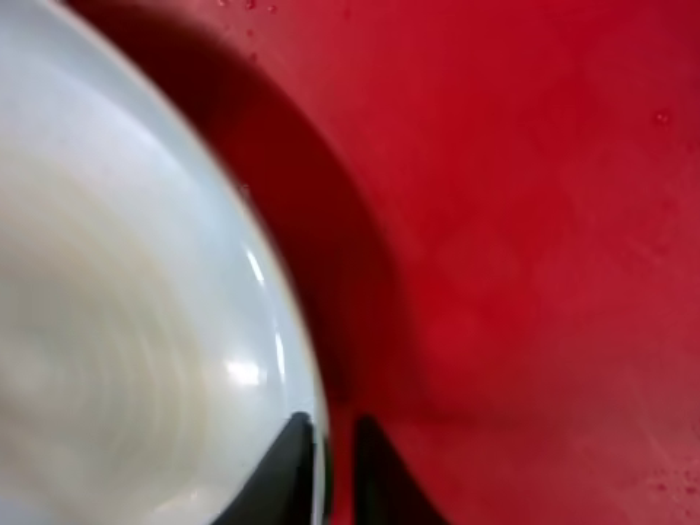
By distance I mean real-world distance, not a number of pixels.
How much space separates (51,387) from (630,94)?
5.65 inches

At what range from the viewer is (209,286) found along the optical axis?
100 mm

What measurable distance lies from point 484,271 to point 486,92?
0.033 m

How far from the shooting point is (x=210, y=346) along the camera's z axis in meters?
0.104

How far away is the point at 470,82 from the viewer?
0.270 ft

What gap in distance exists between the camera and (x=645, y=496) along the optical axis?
0.100 metres

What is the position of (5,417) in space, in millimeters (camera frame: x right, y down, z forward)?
(-96, 43, 127)

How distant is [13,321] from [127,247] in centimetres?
4.3

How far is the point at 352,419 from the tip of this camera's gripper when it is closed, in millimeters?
15

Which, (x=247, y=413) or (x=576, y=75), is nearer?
(x=576, y=75)

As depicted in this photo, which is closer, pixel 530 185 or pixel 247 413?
pixel 530 185

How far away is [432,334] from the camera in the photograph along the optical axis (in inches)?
3.87

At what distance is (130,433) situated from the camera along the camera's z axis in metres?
0.119

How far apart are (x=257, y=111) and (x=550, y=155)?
0.055m

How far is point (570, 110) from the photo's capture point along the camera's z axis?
0.264 ft

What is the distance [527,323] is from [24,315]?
0.117 metres

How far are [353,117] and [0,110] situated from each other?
7.7cm

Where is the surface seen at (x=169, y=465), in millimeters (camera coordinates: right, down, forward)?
(-46, 52, 118)

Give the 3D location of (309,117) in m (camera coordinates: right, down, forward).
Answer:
(-0.008, -0.028, 0.090)

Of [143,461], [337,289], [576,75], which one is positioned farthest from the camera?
[143,461]

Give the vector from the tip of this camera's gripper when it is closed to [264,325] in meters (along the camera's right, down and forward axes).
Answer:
(-0.014, -0.021, 0.005)

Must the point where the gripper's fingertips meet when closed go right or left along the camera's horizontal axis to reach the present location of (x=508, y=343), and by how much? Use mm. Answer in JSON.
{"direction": "right", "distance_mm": 35}

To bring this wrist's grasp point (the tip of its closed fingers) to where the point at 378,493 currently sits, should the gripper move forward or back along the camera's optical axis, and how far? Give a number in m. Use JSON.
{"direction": "back", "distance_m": 0.033}

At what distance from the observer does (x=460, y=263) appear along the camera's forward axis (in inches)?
3.64

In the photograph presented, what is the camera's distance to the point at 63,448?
0.412ft

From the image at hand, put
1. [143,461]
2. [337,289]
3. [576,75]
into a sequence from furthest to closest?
1. [143,461]
2. [337,289]
3. [576,75]

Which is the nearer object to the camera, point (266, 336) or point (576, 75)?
point (576, 75)
